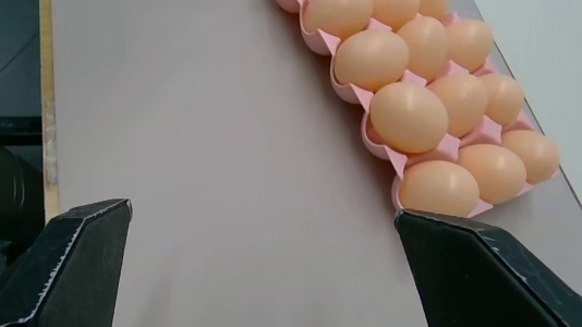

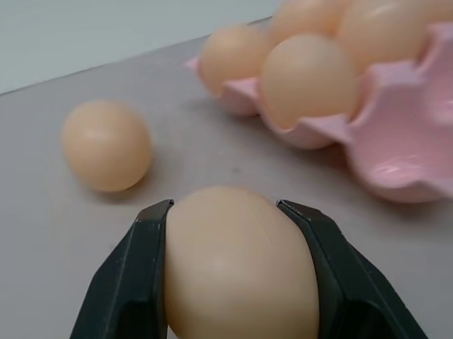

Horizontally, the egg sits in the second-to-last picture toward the right.
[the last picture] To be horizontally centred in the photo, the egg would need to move right.
